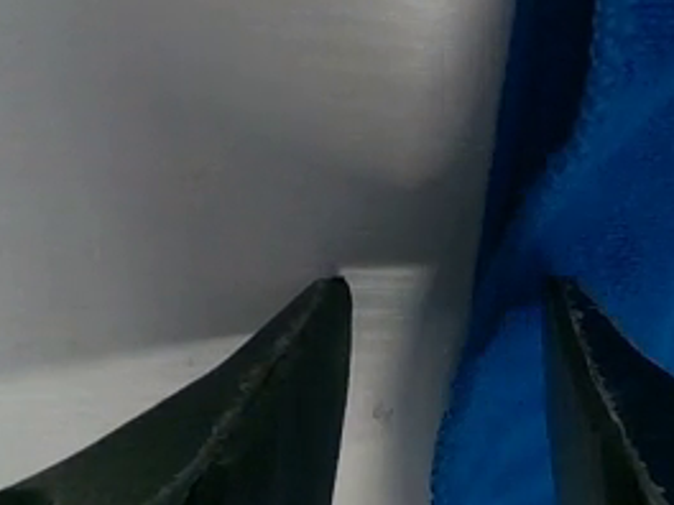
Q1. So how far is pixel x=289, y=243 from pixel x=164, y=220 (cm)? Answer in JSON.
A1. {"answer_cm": 1.8}

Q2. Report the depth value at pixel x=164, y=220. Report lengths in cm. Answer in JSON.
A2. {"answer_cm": 13.8}

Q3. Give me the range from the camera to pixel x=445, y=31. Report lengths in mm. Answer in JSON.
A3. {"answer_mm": 127}

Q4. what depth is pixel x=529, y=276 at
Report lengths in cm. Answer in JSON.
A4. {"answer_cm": 15.0}

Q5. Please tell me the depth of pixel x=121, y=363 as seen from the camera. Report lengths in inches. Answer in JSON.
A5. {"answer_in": 6.0}

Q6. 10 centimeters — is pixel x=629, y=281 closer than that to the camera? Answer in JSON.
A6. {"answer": false}

